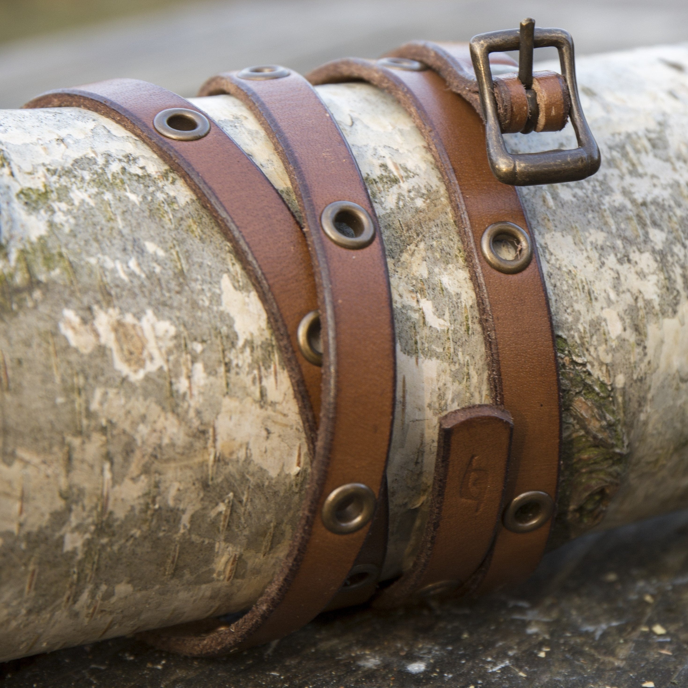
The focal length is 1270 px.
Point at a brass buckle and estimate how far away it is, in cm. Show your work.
Location: (494, 137)
Edges: (509, 29), (553, 183)
Size in the image = √((553 - 509)² + (183 - 29)²) = 160 px
Physical size ≈ 2.4 cm
Depth = focal length · physical size / size in the image = 1270 · 2.4 / 160 = 19.1 cm
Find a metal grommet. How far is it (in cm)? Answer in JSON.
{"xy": [182, 124], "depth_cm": 19.6}
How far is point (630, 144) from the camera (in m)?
0.216
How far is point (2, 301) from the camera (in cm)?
17.5
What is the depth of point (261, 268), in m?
0.185
